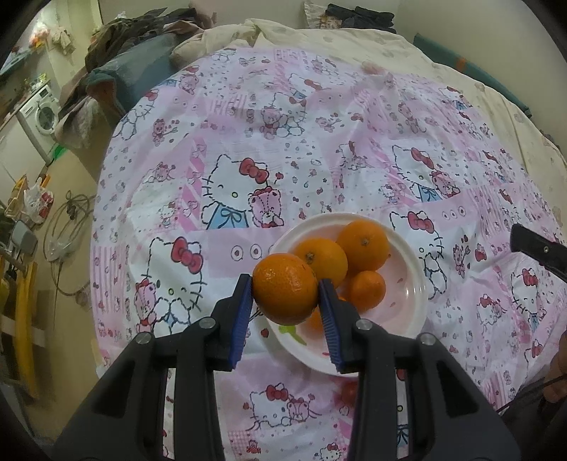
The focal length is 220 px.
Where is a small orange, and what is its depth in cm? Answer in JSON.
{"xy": [284, 284], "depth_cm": 10.6}
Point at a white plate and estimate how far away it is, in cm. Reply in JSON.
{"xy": [400, 312], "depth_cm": 22.1}
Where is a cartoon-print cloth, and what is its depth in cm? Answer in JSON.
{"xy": [251, 143], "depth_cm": 34.6}
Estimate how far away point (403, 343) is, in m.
0.07
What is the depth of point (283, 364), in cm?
19.3
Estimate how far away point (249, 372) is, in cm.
18.4
